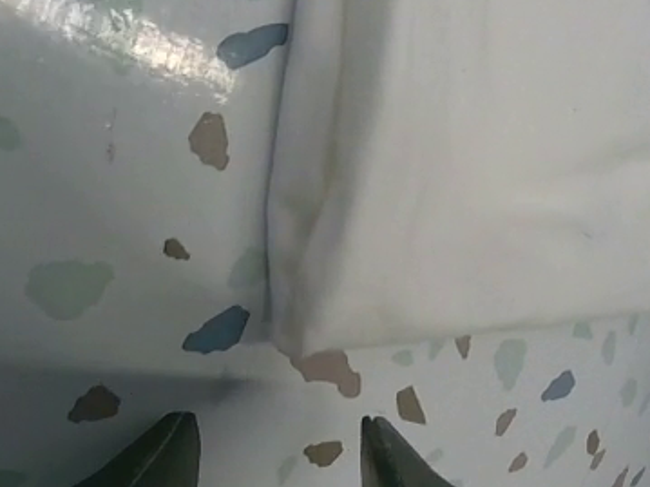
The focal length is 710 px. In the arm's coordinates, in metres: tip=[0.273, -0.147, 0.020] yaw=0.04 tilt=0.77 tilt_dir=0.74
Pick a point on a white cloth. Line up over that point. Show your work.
White cloth: at (571, 120)
Where the gripper would land: (239, 400)
Error right in the picture ≈ 0.093 m
Error up in the picture ≈ 0.057 m
Picture right, in the arm's axes = (cos(yaw), sin(yaw)) = (cos(0.04), sin(0.04)) = (0.999, 0.040)
Picture up, in the arm's axes = (-sin(yaw), cos(yaw)) = (-0.040, 0.999)
Move = error right · picture right + error up · picture up = 0.093 · (0.999, 0.040) + 0.057 · (-0.040, 0.999) = (0.091, 0.061) m
Target = tip + move = (0.273, -0.147) + (0.091, 0.061) = (0.364, -0.086) m
Distance to move = √(0.091² + 0.061²) = 0.110 m
Lined up to begin with (within 0.02 m)? 0.110 ≥ 0.02, so no
